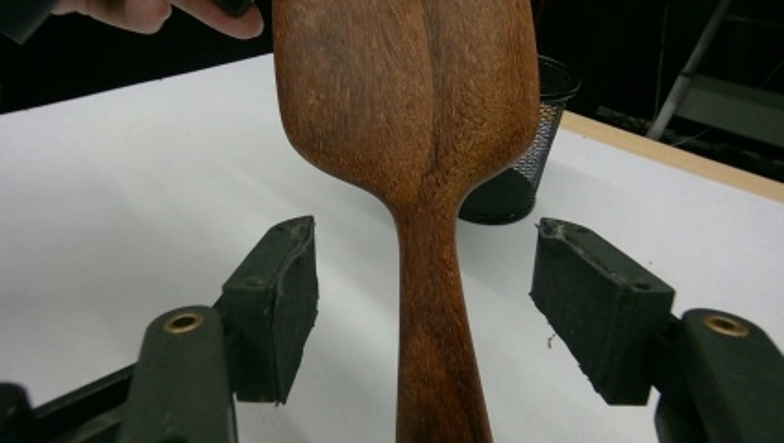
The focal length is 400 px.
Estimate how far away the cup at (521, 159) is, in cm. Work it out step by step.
Actual size ≈ 11.5 cm
Edges: (488, 224), (569, 68)
Size in the image = √((569 − 488)² + (224 − 68)²) = 176 px
Distance from the camera = focal length × actual size ÷ size in the image = 400 × 11.5 ÷ 176 = 26.1 cm
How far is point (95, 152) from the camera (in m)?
0.335
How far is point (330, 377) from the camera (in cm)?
19.3
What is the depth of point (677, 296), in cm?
24.3
